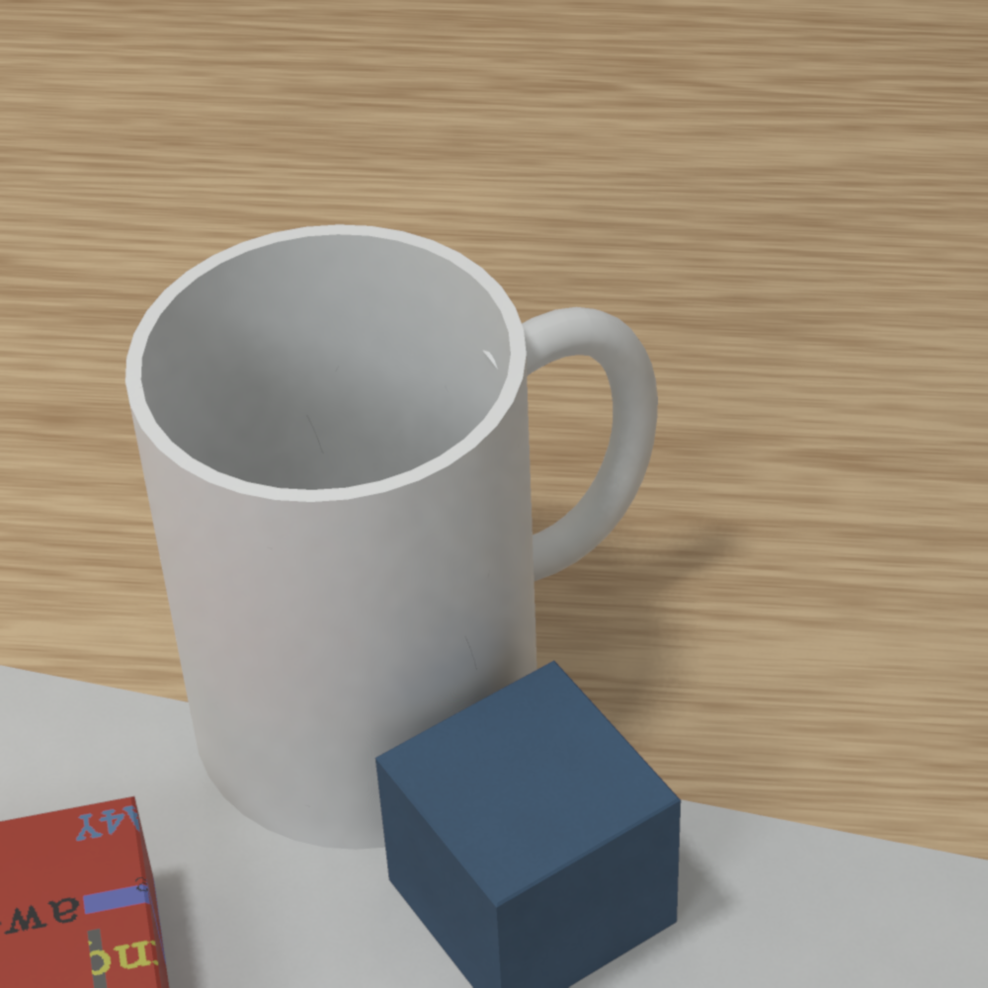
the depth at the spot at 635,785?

49.9 cm

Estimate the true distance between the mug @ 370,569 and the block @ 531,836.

6.2 cm

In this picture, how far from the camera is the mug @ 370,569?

47.9 cm

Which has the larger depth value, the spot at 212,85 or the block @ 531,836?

the spot at 212,85

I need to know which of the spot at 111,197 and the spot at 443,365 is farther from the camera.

the spot at 111,197

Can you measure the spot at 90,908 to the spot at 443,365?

13.5 cm

